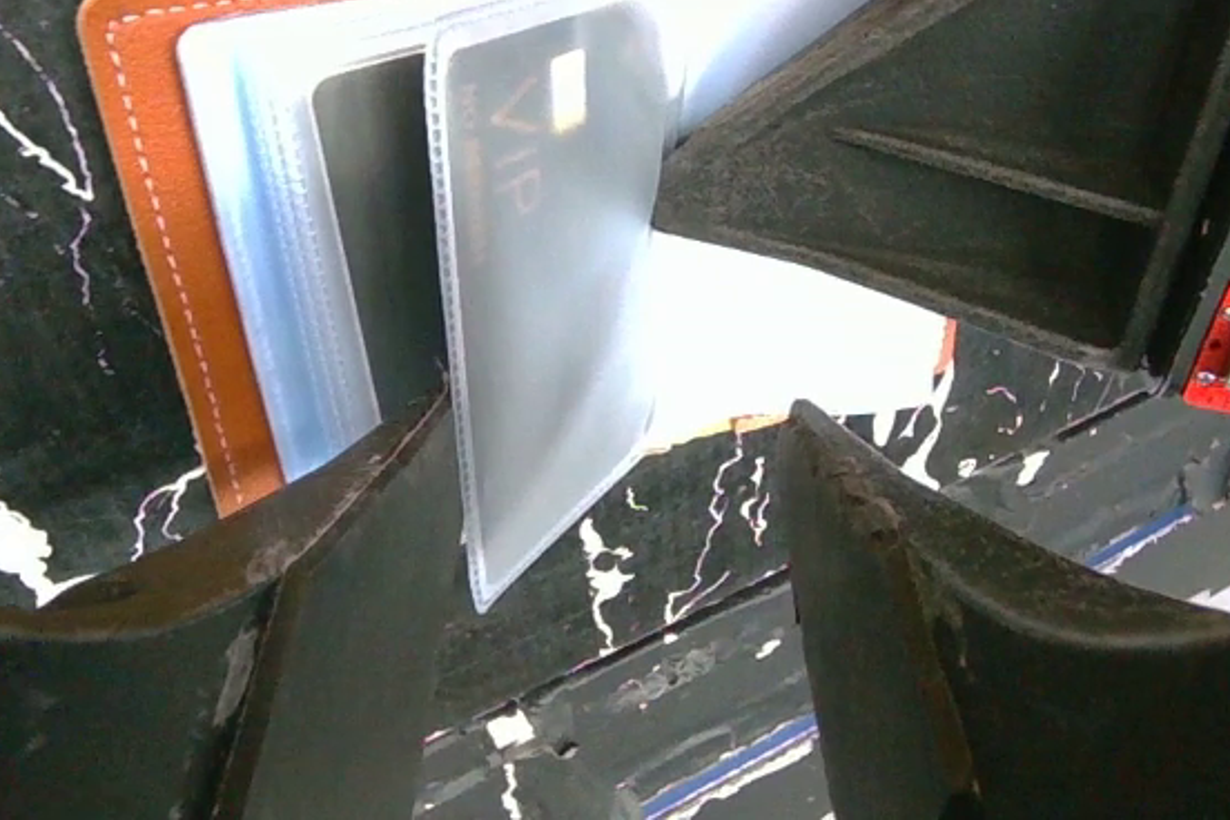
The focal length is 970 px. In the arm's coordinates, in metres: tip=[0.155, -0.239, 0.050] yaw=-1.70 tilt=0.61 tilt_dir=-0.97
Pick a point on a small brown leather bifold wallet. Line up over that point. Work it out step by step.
Small brown leather bifold wallet: pixel (395, 119)
Spot straight below the gripper: (567, 354)
Offset right in the image ≈ -0.022 m
Offset up in the image ≈ 0.042 m
Image right, in the arm's axes = (cos(yaw), sin(yaw)) = (cos(-1.70), sin(-1.70)) = (-0.129, -0.992)
Image up, in the arm's axes = (-sin(yaw), cos(yaw)) = (0.992, -0.129)
Move = offset right × image right + offset up × image up = -0.022 × (-0.129, -0.992) + 0.042 × (0.992, -0.129) = (0.045, 0.016) m
Target = tip + move = (0.155, -0.239) + (0.045, 0.016) = (0.200, -0.223) m
Length of the move = √(0.045² + 0.016²) = 0.048 m
Lined up before the move (within 0.02 m)? 0.048 ≥ 0.02, so no
